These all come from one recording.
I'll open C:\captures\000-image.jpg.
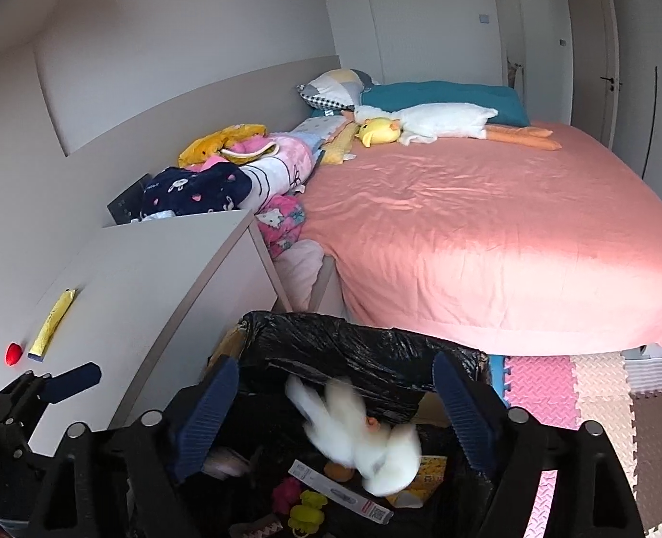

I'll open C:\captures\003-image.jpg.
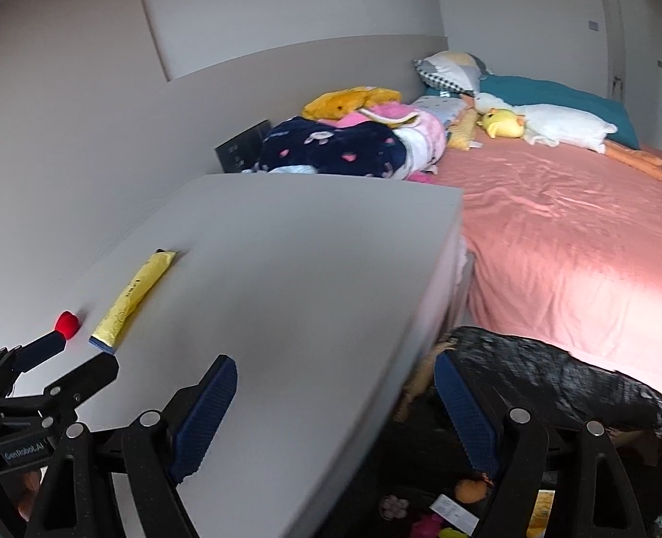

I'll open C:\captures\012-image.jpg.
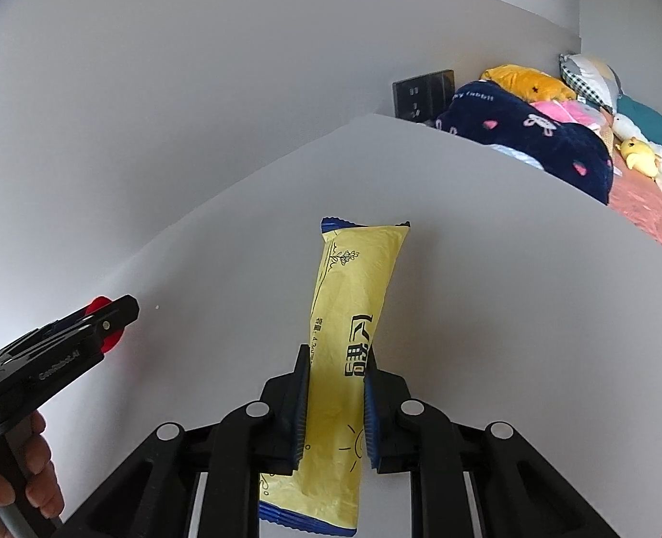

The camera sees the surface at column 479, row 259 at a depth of 18 cm.
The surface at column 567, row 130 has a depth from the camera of 29 cm.
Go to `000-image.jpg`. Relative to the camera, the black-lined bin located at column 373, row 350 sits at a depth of 33 cm.
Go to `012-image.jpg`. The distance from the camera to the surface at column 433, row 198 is 23 cm.
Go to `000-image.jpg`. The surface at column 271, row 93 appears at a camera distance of 129 cm.
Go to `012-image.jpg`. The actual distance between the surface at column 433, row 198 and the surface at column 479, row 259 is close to 7 cm.
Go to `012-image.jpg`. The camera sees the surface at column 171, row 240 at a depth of 26 cm.
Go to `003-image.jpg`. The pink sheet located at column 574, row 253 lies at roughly 54 cm from the camera.
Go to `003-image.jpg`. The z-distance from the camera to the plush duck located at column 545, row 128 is 96 cm.
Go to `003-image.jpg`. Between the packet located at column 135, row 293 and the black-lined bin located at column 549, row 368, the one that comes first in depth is the black-lined bin.
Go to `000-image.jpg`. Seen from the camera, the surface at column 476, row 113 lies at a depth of 117 cm.
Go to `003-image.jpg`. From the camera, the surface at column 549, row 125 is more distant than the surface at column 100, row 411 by 76 cm.
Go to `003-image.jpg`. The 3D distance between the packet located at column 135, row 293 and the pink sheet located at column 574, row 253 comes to 86 cm.
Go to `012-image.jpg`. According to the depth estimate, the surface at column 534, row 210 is 20 cm from the camera.
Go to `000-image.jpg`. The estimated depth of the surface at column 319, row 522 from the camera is 30 cm.
